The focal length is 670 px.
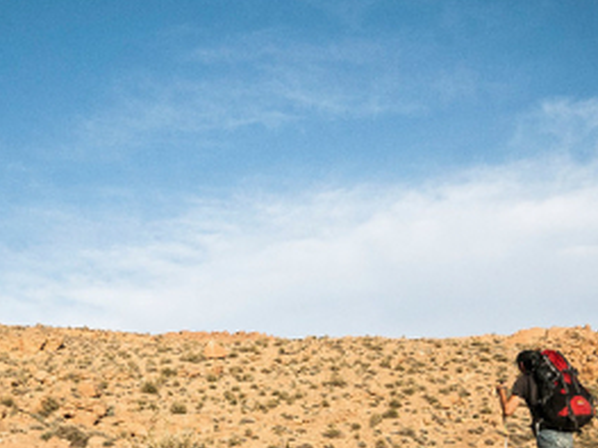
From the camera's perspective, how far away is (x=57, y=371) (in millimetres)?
25627

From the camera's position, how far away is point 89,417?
728 inches

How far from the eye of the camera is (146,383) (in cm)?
2478

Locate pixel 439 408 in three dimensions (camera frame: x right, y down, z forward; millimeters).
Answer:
(5399, 7375, 26421)

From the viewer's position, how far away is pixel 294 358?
34.0 m

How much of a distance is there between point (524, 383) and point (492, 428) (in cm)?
1644

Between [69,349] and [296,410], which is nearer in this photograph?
[296,410]

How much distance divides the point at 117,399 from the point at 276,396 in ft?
20.6

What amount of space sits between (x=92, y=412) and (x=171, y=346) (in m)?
17.7

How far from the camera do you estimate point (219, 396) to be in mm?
24866

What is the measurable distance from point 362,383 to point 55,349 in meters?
15.0

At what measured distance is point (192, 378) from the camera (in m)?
27.5

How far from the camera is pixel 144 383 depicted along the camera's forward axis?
25.2 metres

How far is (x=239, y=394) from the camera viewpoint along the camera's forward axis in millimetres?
25406

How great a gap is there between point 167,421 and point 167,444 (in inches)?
316

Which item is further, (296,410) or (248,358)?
(248,358)

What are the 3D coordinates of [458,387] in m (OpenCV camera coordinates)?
(6.70, 7.22, 29.18)

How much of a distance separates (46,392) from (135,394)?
11.5 ft

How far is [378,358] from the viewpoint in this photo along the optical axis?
35.5m

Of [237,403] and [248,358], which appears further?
[248,358]

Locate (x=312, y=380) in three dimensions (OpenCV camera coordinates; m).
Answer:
(0.49, 7.04, 29.06)
